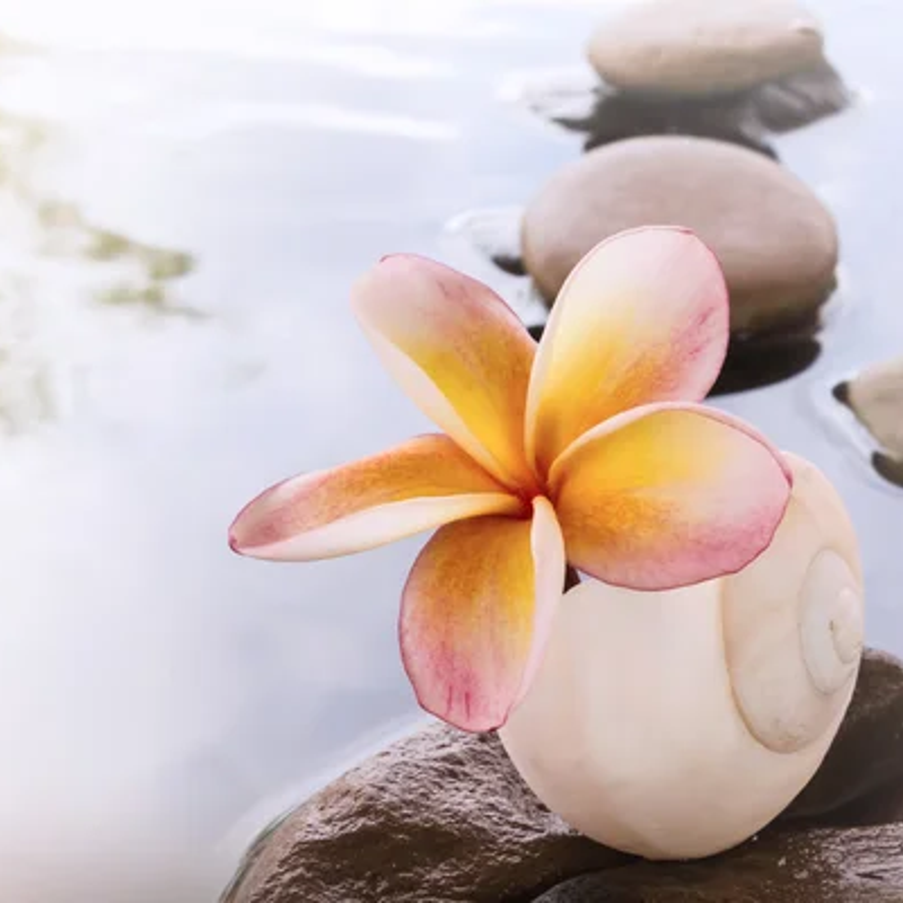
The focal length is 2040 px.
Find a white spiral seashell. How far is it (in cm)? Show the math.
Location: (698, 691)
Edges: (554, 809), (856, 556)
Size in the image = √((856 − 554)² + (809 − 556)²) = 394 px
Physical size ≈ 5.1 cm
Depth = focal length × physical size / size in the image = 2040 × 5.1 / 394 = 26.4 cm
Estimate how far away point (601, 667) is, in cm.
26.2
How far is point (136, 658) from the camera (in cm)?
35.3
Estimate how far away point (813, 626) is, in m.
0.268
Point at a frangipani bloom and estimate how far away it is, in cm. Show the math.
Location: (538, 459)
Edges: (272, 558), (728, 319)
Size in the image = √((728 − 272)² + (558 − 319)²) = 515 px
Physical size ≈ 6.4 cm
Depth = focal length × physical size / size in the image = 2040 × 6.4 / 515 = 25.4 cm
